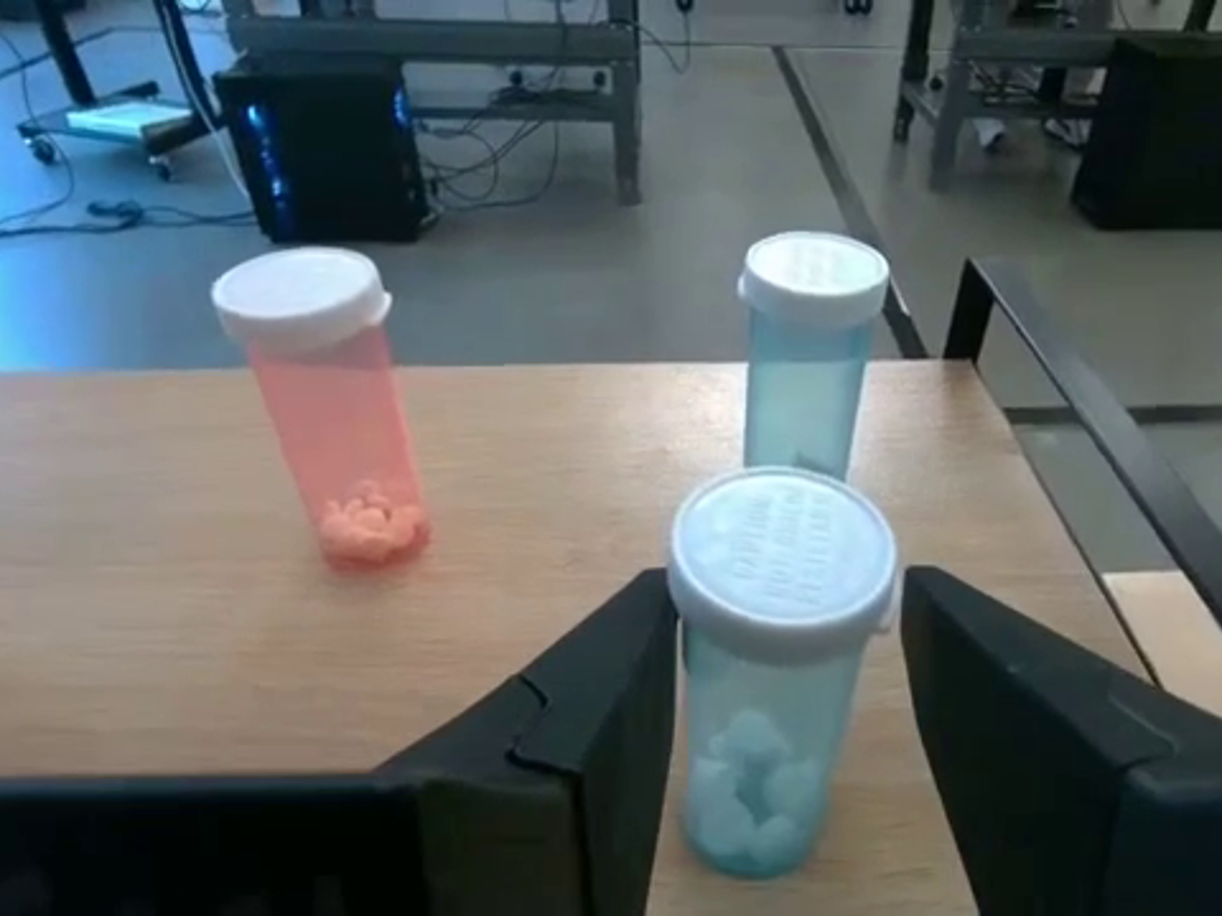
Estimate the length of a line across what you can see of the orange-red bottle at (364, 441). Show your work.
Actual span ≈ 6.5 cm
Endpoints: (280, 250), (414, 553)
Span in the image = √((414 - 280)² + (553 - 250)²) = 331 px
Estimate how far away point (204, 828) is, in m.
0.035
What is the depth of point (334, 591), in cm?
16.9
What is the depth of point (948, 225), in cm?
286.2
